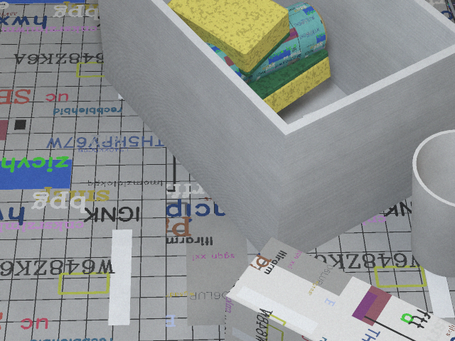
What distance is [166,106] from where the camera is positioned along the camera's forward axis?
39.87 inches

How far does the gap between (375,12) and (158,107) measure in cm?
22.2

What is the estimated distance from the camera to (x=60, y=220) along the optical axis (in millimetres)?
990

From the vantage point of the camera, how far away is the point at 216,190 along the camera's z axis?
0.993 m

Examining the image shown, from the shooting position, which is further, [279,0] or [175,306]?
[279,0]

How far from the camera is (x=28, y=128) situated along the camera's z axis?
1070 mm

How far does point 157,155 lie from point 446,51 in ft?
0.992

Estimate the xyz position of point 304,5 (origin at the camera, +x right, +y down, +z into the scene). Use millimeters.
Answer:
(73, -157, 1026)

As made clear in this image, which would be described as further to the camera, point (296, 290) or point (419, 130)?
point (419, 130)

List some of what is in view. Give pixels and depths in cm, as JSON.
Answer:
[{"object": "sponge", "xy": [237, 28], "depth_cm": 96.6}]

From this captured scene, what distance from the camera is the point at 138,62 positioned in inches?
40.33

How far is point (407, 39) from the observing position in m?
0.978

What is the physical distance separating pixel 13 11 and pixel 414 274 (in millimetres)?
538

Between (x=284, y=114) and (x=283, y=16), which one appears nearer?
(x=283, y=16)

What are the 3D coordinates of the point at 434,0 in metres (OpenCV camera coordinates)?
(0.233, -0.191, 1.217)

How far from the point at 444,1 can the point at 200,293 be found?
0.488 metres

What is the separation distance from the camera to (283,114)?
1085 millimetres

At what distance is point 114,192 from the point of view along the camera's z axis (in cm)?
101.4
